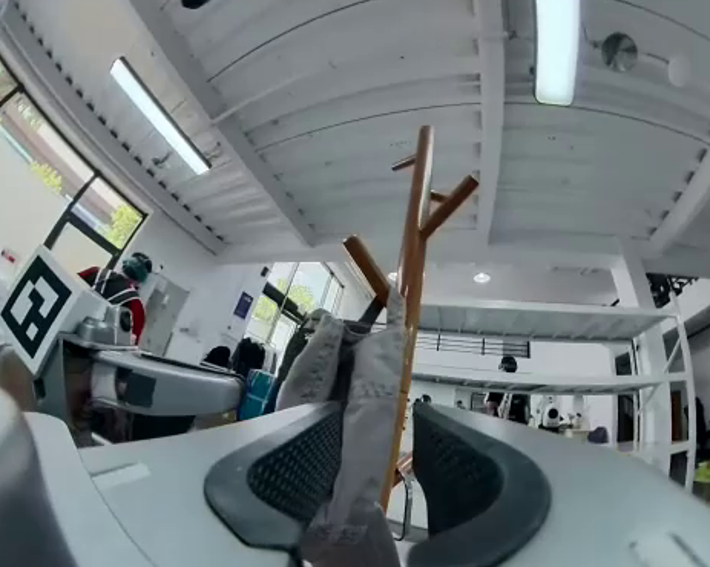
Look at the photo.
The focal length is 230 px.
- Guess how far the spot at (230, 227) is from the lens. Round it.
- 326 cm, roughly.
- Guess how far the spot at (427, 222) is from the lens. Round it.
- 28 cm, roughly.
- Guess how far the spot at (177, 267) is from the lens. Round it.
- 299 cm, roughly.
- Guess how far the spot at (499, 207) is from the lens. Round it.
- 179 cm, roughly.
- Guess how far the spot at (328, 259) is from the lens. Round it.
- 279 cm, roughly.
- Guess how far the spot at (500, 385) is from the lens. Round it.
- 133 cm, roughly.
